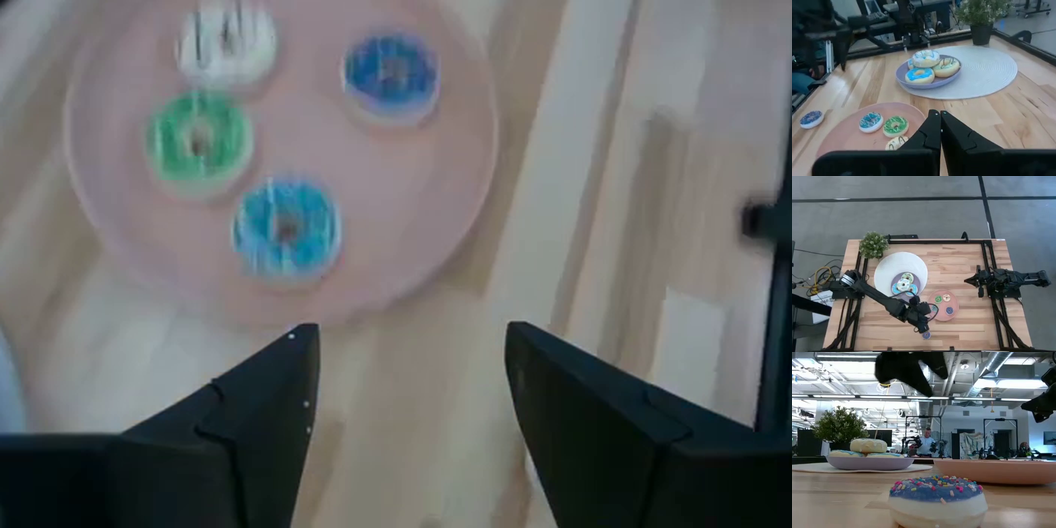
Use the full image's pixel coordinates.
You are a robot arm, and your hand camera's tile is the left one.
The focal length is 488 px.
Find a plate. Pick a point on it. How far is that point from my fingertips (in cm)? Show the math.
Where the fingertips would meet: at (417, 348), depth ~ 11.0 cm
Plate: at (452, 214), depth ~ 22.4 cm
Ahead = object depth - fingertip depth = 22.4 - 11.0 = 11.4 cm
Right of the fingertips ~ 2.7 cm
Down from the fingertips ~ -4.2 cm
Total distance = sqrt(ahead**2 + right**2 + down**2) = sqrt(11.4**2 + 2.7**2 + (-4.2)**2) = 12.4 cm
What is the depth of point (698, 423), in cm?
6.2
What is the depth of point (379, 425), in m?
0.217
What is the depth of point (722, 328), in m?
0.243
